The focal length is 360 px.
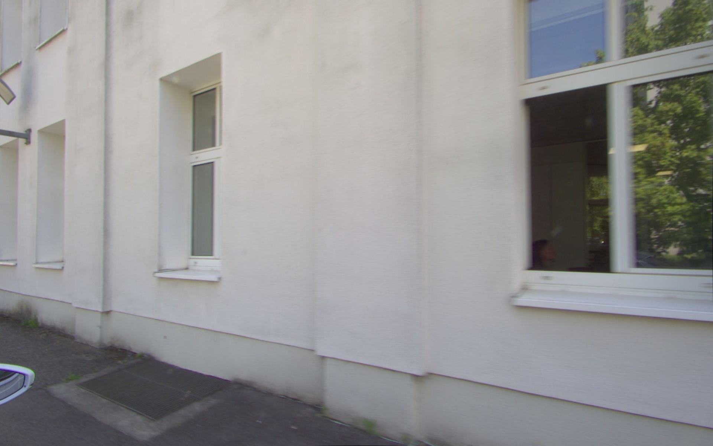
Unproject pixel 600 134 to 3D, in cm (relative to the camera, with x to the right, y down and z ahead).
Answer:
(402, -151, 601)

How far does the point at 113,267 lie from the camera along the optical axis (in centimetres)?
493

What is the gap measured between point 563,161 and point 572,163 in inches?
5.7

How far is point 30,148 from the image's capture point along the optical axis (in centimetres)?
659

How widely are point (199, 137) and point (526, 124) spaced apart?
4019mm

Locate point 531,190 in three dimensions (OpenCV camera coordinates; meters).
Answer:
(1.26, -0.27, 2.63)

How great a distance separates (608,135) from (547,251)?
3.68 meters

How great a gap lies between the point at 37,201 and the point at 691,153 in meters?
10.9

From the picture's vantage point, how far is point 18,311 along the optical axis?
6.71 meters

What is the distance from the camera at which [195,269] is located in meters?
4.61

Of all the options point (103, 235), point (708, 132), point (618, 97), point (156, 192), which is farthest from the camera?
point (708, 132)

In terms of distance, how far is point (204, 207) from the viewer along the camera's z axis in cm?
492

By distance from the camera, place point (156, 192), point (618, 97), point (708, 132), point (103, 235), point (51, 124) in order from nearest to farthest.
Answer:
point (618, 97) → point (156, 192) → point (103, 235) → point (708, 132) → point (51, 124)

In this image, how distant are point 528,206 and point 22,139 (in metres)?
8.65

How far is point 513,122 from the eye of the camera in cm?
230

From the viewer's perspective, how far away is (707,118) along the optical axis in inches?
206

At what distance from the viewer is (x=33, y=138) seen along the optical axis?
6.49 metres

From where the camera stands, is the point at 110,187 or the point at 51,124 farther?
the point at 51,124

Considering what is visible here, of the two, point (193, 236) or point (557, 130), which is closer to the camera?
point (193, 236)

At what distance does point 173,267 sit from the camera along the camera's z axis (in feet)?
14.9

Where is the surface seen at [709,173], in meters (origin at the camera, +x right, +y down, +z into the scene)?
(5.42, -0.83, 5.61)

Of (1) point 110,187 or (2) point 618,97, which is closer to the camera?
(2) point 618,97

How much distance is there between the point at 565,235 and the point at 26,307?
9.56 metres
